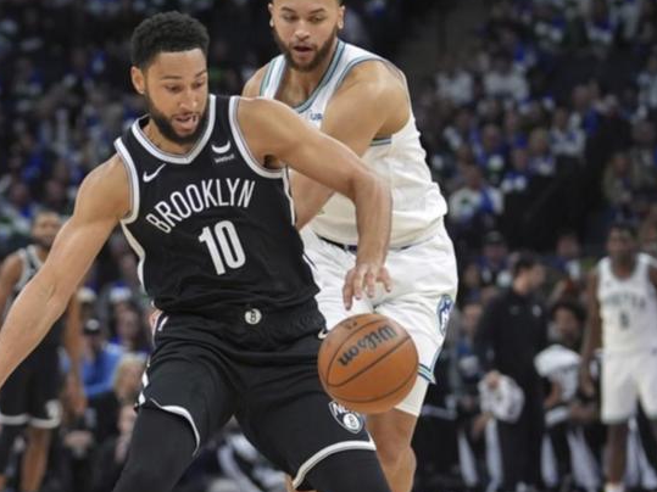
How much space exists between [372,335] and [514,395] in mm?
18311

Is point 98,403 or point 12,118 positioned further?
point 12,118

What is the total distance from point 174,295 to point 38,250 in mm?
11176

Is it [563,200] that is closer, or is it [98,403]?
[98,403]

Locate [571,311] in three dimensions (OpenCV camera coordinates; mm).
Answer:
(1954, 525, 28498)

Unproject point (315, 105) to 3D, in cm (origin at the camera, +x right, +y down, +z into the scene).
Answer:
(-4, -44, 1100)

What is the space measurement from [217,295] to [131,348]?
18.4 metres

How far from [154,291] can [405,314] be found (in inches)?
56.5

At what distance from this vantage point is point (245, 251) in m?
9.68

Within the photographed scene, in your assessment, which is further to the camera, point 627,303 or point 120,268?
point 120,268

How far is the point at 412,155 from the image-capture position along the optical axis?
1139cm

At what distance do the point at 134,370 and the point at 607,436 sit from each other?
387cm

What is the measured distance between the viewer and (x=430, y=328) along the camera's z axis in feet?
36.9

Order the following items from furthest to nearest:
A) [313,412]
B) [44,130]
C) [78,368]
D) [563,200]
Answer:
[44,130] → [563,200] → [78,368] → [313,412]

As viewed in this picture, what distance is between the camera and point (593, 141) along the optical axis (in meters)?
34.0

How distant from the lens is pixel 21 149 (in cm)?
3998

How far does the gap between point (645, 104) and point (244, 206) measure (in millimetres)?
25663

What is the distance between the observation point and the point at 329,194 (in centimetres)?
1019

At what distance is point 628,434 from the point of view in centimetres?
2588

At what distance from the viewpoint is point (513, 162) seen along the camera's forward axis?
112 feet

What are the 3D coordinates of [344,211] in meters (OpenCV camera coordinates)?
(0.05, -0.11, 11.23)

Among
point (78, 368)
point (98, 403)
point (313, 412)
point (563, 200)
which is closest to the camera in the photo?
point (313, 412)

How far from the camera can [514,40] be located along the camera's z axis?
38.8 meters
